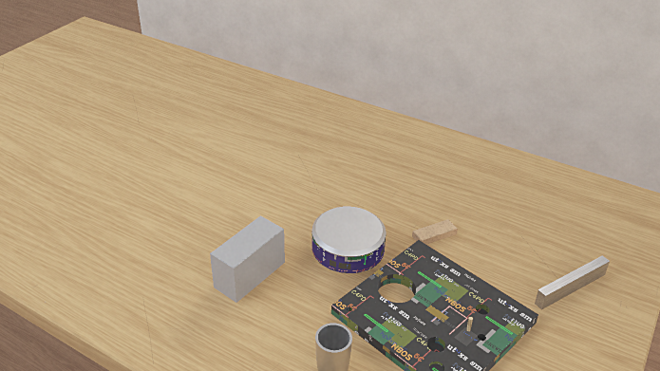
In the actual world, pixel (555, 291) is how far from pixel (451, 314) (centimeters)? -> 11.6 centimetres.
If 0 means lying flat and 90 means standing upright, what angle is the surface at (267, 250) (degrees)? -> 90 degrees.
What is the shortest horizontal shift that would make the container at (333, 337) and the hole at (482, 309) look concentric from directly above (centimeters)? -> 16.9 centimetres.
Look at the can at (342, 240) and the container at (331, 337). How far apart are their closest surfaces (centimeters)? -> 10.7 centimetres.
